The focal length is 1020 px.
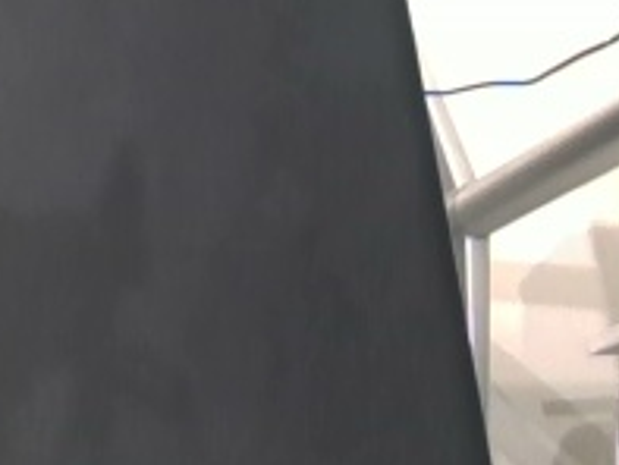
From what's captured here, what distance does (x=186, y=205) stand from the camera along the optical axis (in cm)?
40.3

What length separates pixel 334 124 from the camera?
1.450 ft

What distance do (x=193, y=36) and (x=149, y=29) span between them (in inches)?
0.75

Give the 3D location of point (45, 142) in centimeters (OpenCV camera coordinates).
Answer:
(-10.3, -3.5, 38.6)

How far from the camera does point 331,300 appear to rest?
41.6cm

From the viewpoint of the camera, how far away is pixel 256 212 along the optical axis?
0.414m

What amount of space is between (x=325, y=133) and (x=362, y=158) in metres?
0.020

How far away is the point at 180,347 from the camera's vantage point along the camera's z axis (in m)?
0.384

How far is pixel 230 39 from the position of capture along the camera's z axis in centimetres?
43.5

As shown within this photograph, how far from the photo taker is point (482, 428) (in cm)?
42.6

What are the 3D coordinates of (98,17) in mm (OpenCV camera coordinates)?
(-87, -88, 412)

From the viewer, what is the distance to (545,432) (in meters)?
1.309

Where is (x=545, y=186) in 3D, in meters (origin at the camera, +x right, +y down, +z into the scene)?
(0.226, -0.044, 1.045)

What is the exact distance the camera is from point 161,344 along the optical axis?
1.251ft

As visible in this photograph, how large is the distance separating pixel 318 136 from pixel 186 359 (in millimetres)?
115
